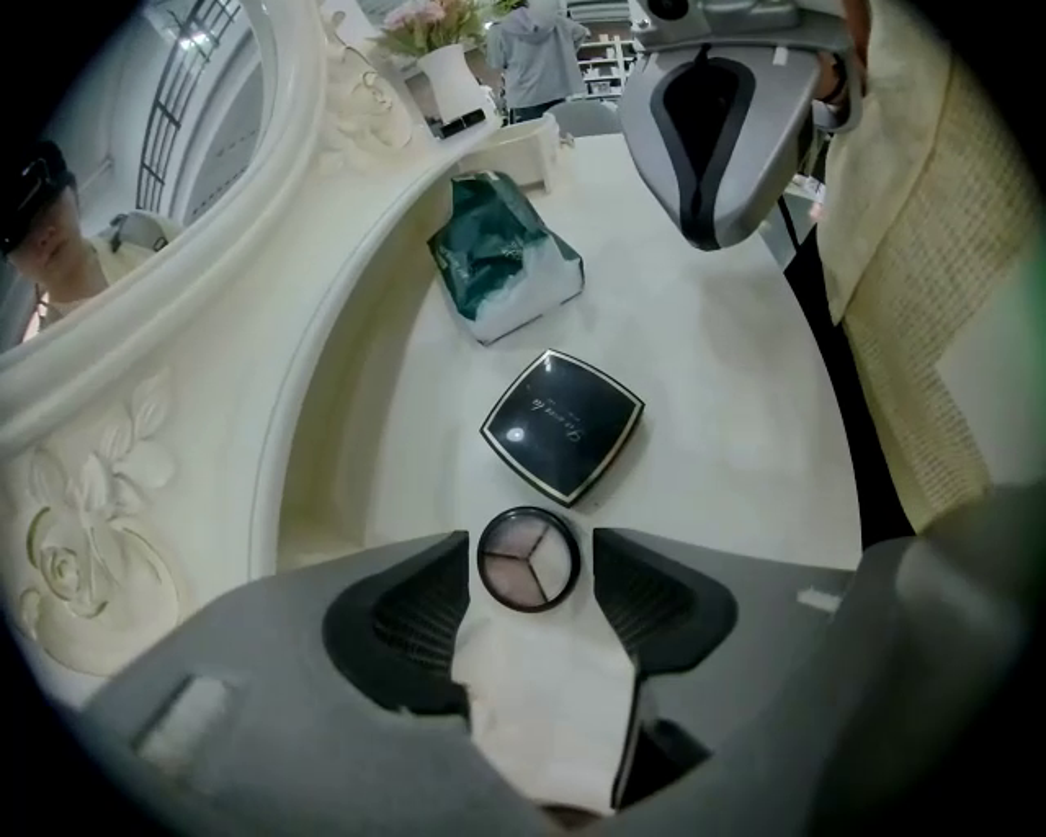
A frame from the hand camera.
1. What does the black square compact at x=559, y=424 measure across?
A. 3.5 centimetres
B. 6.4 centimetres
B
2. What is the distance between the small round eyeshadow compact at x=527, y=561 and the black square compact at x=559, y=424, measured point to point?
A. 6.5 centimetres
B. 24.6 centimetres
C. 12.7 centimetres
A
